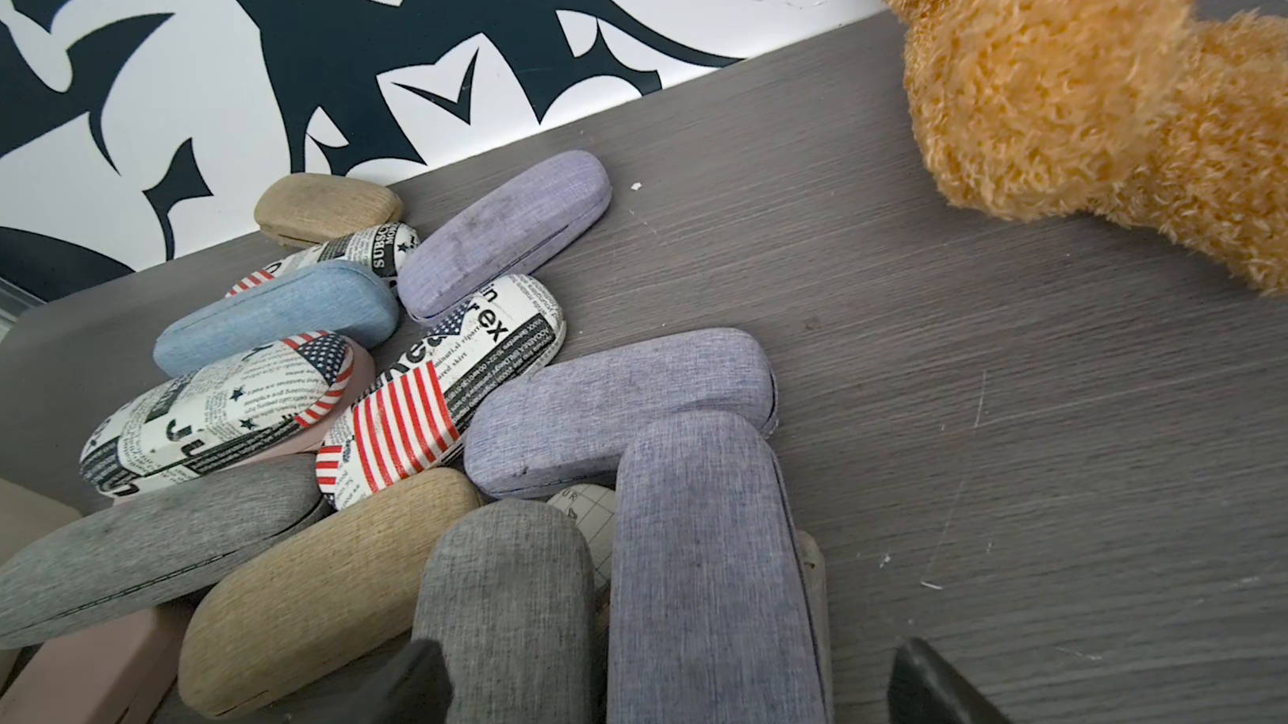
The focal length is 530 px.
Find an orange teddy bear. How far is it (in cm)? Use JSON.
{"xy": [1092, 102], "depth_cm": 13.5}
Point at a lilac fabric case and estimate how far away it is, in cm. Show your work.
Pixel: (521, 224)
Endpoints: (403, 303), (604, 171)
Span in the image = sqrt((604 - 403)^2 + (303 - 171)^2) = 240 px
Actual span ≈ 15.4 cm
Distance from the camera = focal length * actual span / span in the image = 530 * 15.4 / 240 = 34.0 cm
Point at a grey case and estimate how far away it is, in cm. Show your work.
Pixel: (553, 429)
Endpoints: (465, 455), (770, 369)
Span in the image = sqrt((770 - 465)^2 + (455 - 369)^2) = 317 px
Actual span ≈ 15.3 cm
Distance from the camera = focal length * actual span / span in the image = 530 * 15.3 / 317 = 25.6 cm
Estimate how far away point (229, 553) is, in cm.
26.8
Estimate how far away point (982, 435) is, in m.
0.228
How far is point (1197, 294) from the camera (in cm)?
23.2
